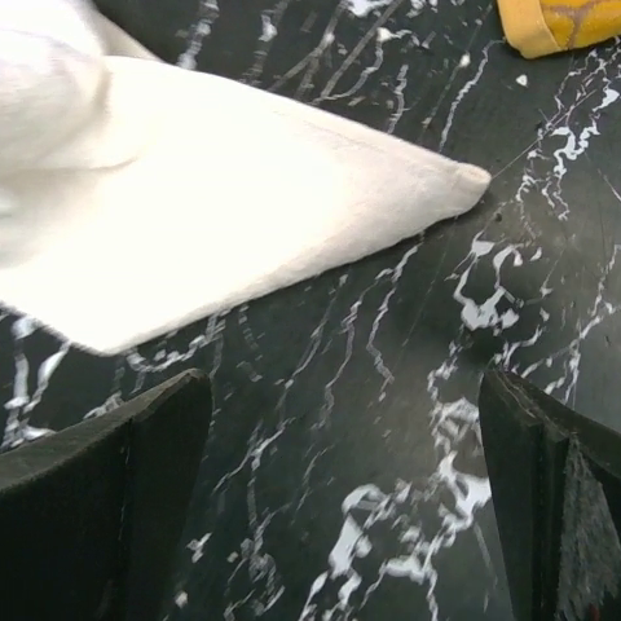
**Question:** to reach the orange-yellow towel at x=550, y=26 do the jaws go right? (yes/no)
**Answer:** Yes

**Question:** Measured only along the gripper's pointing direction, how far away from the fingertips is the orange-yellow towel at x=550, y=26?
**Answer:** ~5.7 inches

